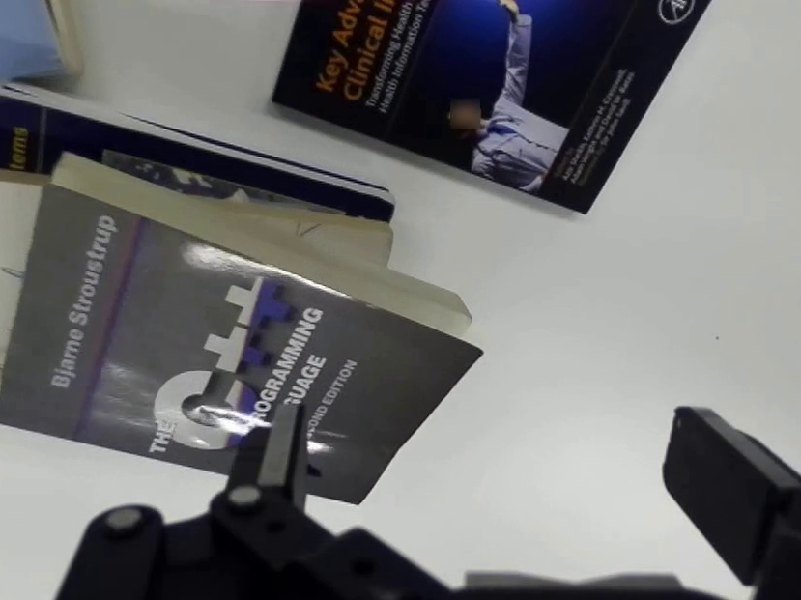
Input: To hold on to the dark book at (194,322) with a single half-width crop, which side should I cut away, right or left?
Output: right
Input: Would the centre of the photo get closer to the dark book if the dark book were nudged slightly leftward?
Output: no
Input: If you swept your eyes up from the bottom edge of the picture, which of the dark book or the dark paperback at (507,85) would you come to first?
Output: the dark book
